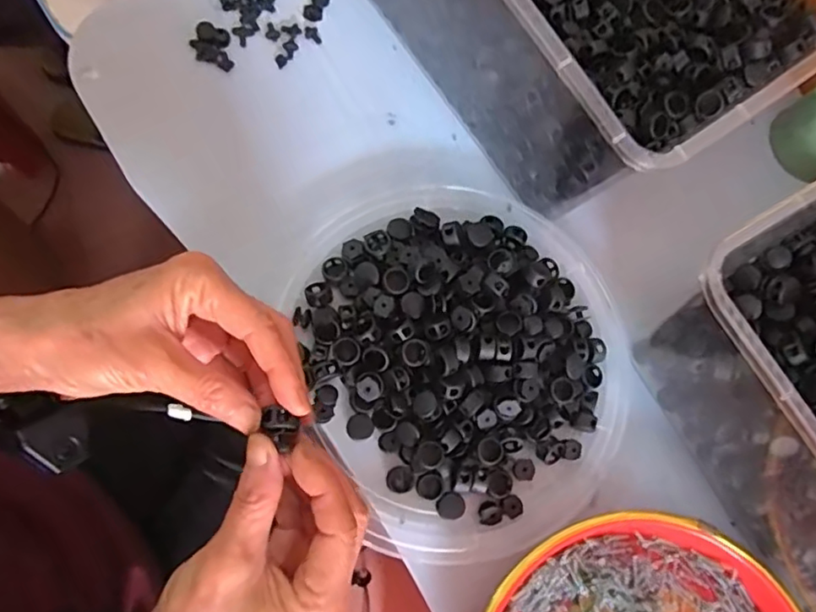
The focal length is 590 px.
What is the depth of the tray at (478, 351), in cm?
37.3
